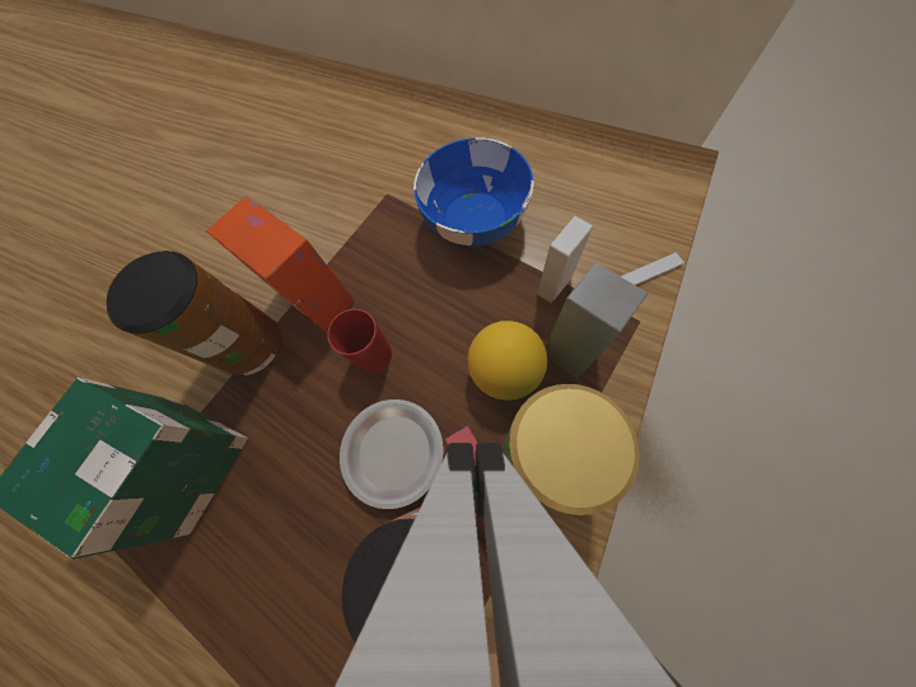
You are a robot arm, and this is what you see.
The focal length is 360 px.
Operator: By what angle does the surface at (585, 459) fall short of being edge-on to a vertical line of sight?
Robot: 90 degrees
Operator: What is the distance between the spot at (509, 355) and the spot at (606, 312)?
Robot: 7.8 cm
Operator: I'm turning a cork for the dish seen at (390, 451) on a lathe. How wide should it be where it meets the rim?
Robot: 8.2 cm
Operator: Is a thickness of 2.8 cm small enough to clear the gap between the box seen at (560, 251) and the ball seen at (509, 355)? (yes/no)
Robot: yes
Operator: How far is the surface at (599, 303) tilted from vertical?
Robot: 90 degrees
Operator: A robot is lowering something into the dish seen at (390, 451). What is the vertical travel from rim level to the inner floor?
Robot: 1.1 cm
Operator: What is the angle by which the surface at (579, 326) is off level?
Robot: 90 degrees
